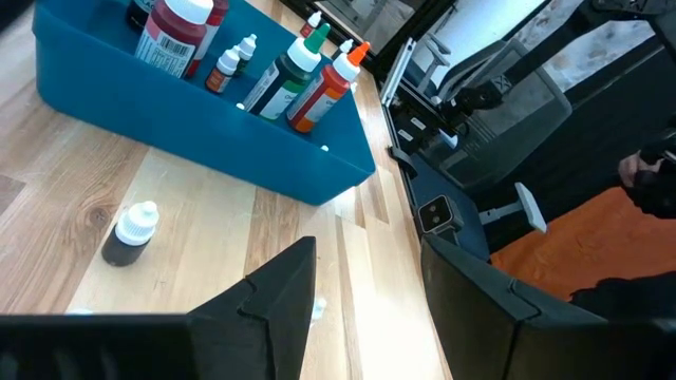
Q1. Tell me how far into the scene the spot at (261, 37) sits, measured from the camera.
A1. About 381 millimetres.

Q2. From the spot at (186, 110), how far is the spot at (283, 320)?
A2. They're about 203 millimetres apart.

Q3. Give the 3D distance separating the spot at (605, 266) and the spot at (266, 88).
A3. Just about 2241 millimetres.

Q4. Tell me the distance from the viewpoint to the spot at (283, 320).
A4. Roughly 69 millimetres.

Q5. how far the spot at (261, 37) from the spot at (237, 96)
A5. That's roughly 76 millimetres.

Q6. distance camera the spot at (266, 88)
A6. 321 millimetres or so.

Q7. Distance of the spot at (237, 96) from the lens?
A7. 366 millimetres, roughly.

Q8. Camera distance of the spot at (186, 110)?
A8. It's 230 millimetres away.

